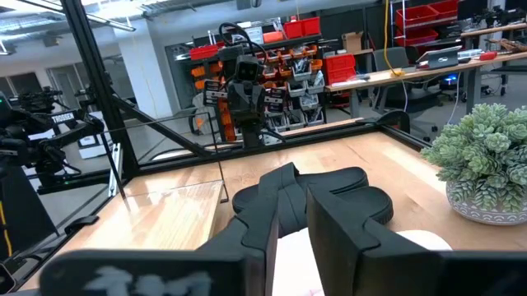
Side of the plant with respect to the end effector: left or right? right
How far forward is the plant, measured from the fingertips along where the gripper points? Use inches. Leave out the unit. 7.1
